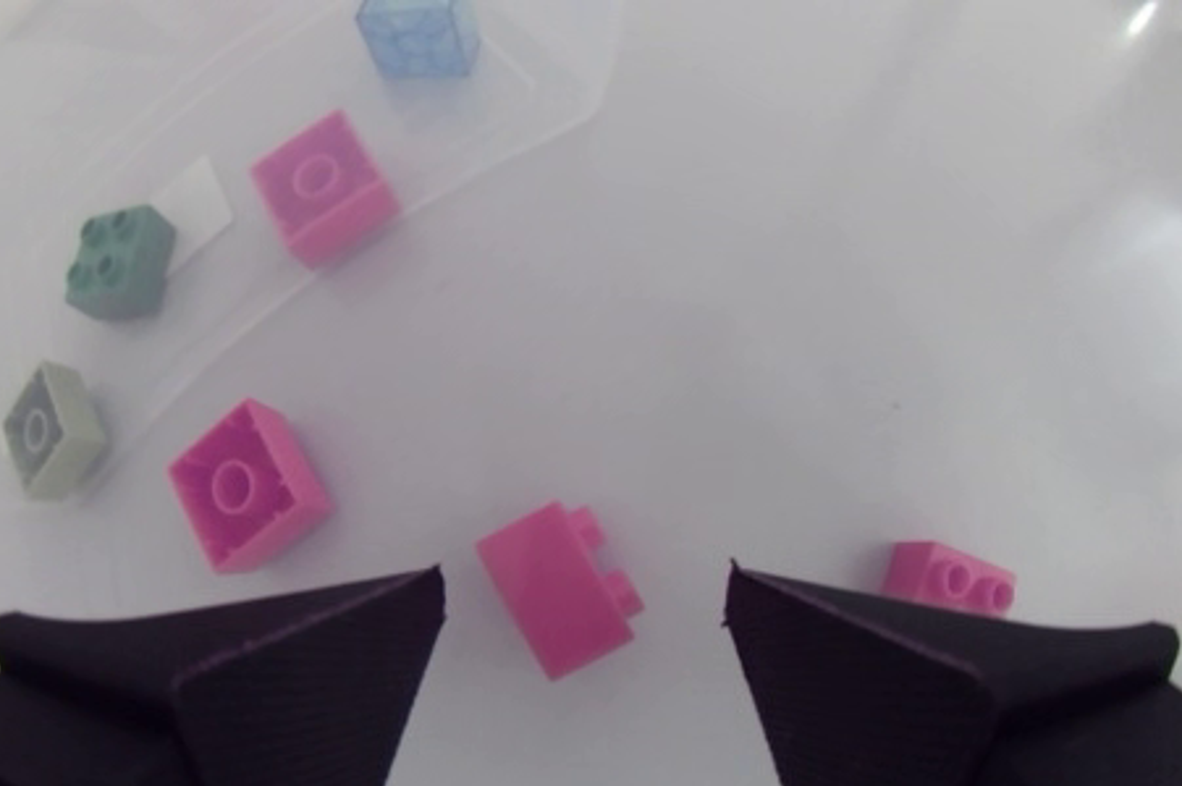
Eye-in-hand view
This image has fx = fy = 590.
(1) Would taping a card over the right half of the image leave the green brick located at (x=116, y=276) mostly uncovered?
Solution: Yes
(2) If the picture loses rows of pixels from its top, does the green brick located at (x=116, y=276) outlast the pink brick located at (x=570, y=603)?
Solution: No
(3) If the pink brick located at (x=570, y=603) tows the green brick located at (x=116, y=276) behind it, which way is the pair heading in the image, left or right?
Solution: Right
